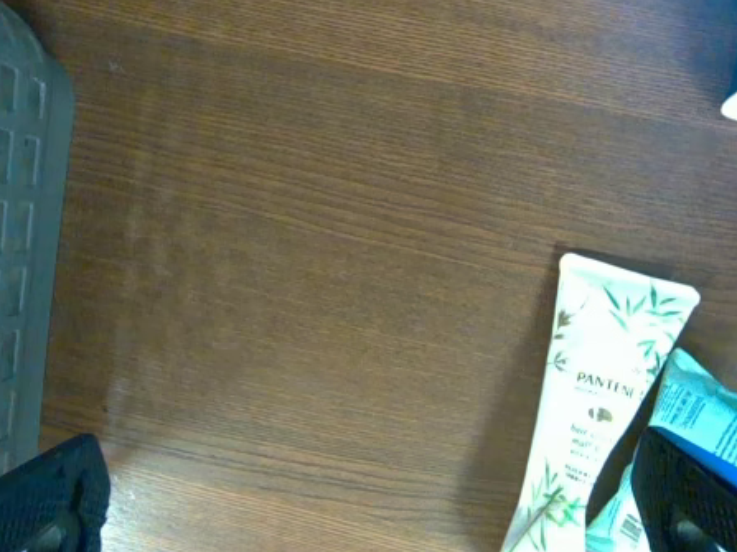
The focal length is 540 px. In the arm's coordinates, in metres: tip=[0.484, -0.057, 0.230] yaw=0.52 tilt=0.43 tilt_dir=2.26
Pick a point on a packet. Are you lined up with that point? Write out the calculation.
Packet: pixel (699, 409)
Spot straight below the gripper: (403, 315)
Offset right in the picture ~ 0.162 m
Offset up in the picture ~ -0.045 m
Picture right, in the arm's axes = (cos(yaw), sin(yaw)) = (cos(0.52), sin(0.52)) = (0.868, 0.497)
Picture up, in the arm's axes = (-sin(yaw), cos(yaw)) = (-0.497, 0.868)
Move = offset right * picture right + offset up * picture up = 0.162 * (0.868, 0.497) + (-0.045) * (-0.497, 0.868) = (0.163, 0.041) m
Goal = tip + move = (0.484, -0.057) + (0.163, 0.041) = (0.647, -0.016) m
Length of the move = sqrt(0.163**2 + 0.041**2) = 0.168 m
Lined up (within 0.02 m)? 0.168 >= 0.02, so no
